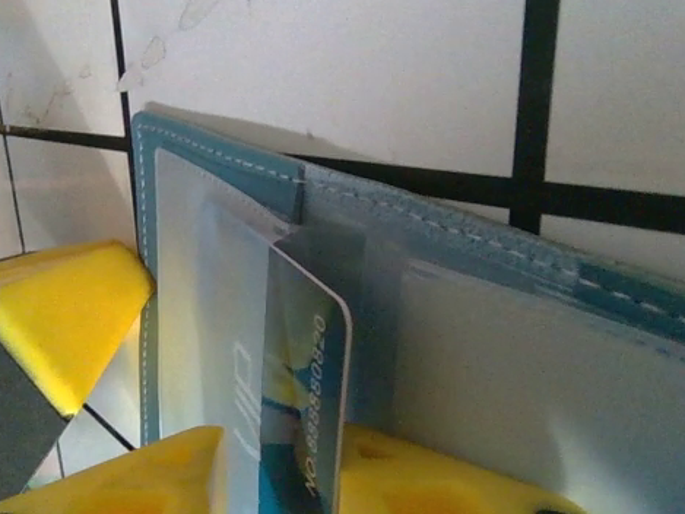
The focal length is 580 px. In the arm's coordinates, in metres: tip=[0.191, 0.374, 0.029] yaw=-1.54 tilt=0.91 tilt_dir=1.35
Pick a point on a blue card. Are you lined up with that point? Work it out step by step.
Blue card: at (305, 384)
Spot straight below the gripper: (270, 455)
Error right in the picture ≈ 0.010 m
Error up in the picture ≈ 0.017 m
Picture right, in the arm's axes = (cos(yaw), sin(yaw)) = (cos(-1.54), sin(-1.54)) = (0.031, -1.000)
Picture up, in the arm's axes = (-sin(yaw), cos(yaw)) = (1.000, 0.031)
Move = error right × picture right + error up × picture up = 0.010 × (0.031, -1.000) + 0.017 × (1.000, 0.031) = (0.017, -0.009) m
Goal = tip + move = (0.191, 0.374) + (0.017, -0.009) = (0.208, 0.365) m
Length of the move = √(0.017² + (-0.009)²) = 0.019 m
Lined up (within 0.02 m)? 0.019 < 0.02, so yes
